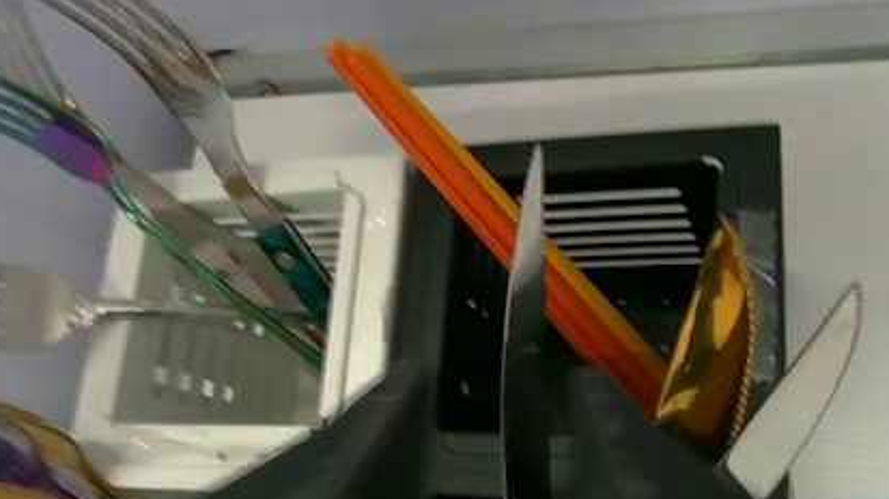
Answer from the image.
> Do we move right or left to line up with the white caddy seen at (218, 371)?
A. right
B. left
B. left
> How far in front of the tool tip does the slotted black caddy seen at (752, 166) sit along the tool axis, ignoring sideways offset?
A. 8.2 cm
B. 5.2 cm
A. 8.2 cm
> gripper has to go left to reach the slotted black caddy seen at (752, 166)?
A. No
B. Yes
A. No
> Along the tool's pointing axis, how far past the tip is the white caddy seen at (218, 371)?
A. 8.1 cm
B. 16.5 cm
A. 8.1 cm
